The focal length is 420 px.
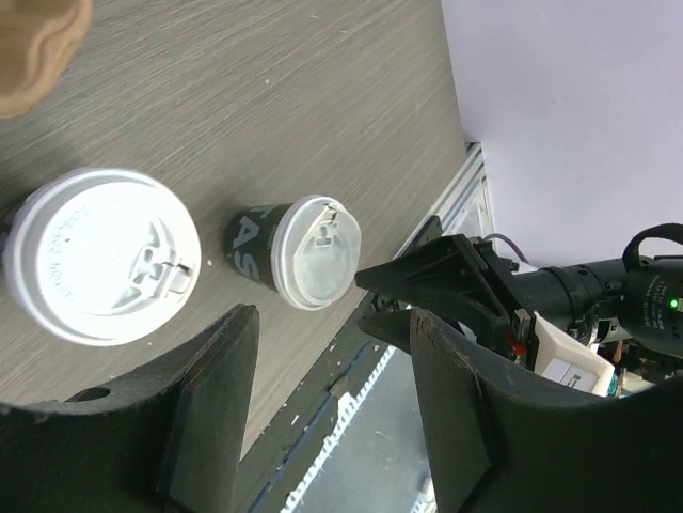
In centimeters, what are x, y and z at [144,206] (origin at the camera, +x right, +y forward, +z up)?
(-10.0, 21.0, 2.6)

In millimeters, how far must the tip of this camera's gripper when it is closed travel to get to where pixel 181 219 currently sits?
118

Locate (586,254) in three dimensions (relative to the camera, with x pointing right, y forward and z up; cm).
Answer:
(47.4, 80.9, 0.8)

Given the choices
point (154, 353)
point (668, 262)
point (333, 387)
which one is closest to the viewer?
point (668, 262)

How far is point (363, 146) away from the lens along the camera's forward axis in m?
0.508

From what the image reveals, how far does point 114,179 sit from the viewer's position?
198 millimetres

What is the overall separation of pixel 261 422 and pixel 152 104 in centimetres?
31.9

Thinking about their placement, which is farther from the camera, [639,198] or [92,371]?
[639,198]

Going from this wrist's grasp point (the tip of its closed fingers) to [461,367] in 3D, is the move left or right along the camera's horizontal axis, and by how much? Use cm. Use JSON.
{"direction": "right", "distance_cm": 2.8}

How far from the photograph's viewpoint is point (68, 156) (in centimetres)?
26.8

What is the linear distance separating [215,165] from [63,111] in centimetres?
11.5

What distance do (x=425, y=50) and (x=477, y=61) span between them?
4.96 inches

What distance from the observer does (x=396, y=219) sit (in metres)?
0.590

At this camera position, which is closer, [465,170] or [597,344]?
[597,344]

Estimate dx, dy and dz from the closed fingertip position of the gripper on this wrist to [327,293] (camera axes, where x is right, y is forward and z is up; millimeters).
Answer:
(-9, 184, -9)

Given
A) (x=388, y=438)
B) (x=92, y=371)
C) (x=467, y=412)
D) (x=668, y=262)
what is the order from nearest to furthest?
(x=467, y=412)
(x=668, y=262)
(x=92, y=371)
(x=388, y=438)

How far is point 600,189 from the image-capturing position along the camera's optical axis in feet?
2.310

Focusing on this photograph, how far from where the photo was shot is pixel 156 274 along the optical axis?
223 millimetres

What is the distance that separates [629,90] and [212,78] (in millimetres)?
571

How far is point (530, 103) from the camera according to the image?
669mm

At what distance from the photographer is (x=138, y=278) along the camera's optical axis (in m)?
0.215

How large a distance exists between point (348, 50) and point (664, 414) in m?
0.491

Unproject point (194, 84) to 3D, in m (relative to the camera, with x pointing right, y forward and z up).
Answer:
(-0.116, 0.328, 0.137)

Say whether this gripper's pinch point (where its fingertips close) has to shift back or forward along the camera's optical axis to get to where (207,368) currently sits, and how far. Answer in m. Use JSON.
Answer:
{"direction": "back", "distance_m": 0.061}

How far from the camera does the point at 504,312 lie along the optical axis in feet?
0.784

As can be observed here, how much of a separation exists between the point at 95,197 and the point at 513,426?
0.198m
